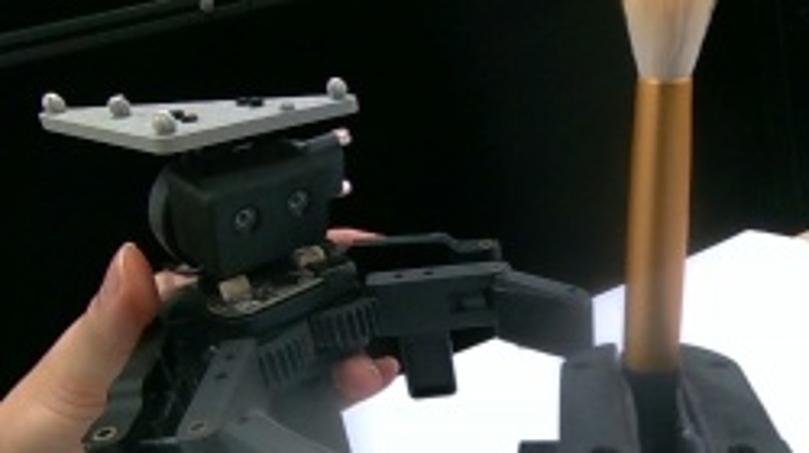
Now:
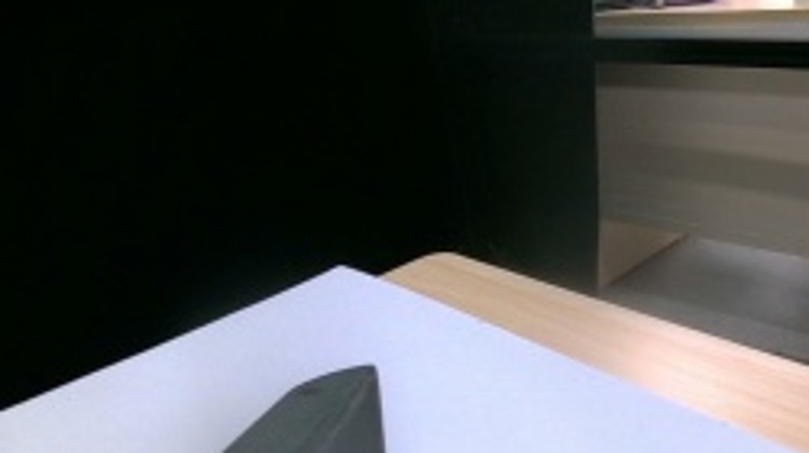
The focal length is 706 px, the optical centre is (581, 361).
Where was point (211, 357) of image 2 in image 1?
hidden
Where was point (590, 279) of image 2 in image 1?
out of view
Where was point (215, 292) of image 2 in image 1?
[570, 281]
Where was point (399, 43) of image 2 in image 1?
[745, 40]
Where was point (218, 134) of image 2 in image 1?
[584, 135]
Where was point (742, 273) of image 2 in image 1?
out of view
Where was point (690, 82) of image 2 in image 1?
out of view
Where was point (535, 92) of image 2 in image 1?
out of view
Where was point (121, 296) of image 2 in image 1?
hidden
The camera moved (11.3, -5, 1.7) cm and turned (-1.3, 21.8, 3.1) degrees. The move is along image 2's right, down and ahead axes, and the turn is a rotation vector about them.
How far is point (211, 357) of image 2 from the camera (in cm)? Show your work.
Same point in image 1: hidden, so can't triangulate
Depth ≈ 49.2 cm
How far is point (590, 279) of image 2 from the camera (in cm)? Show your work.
Same point in image 1: out of view, so can't triangulate
Depth ≈ 145.7 cm
